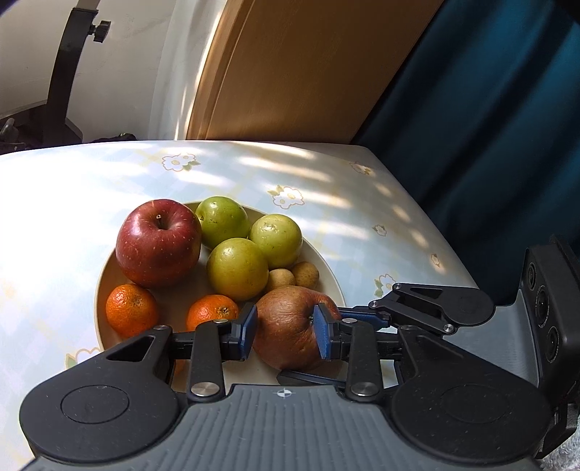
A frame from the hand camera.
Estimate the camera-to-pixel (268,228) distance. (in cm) Estimated at 22.1 centimeters.
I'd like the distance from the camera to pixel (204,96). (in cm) Somewhere near 33.5 centimeters.
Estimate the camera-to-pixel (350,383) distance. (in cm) Somewhere near 6.3 centimeters.
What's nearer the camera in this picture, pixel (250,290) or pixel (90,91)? Pixel (250,290), by the look of it.
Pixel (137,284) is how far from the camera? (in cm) Looks like 16.3 centimeters.
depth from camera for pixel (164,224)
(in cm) 16.7 centimeters.
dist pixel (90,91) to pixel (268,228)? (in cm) Looks like 88.8 centimeters.
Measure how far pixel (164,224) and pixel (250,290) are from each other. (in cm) Roughly 7.5 centimeters in a straight line.
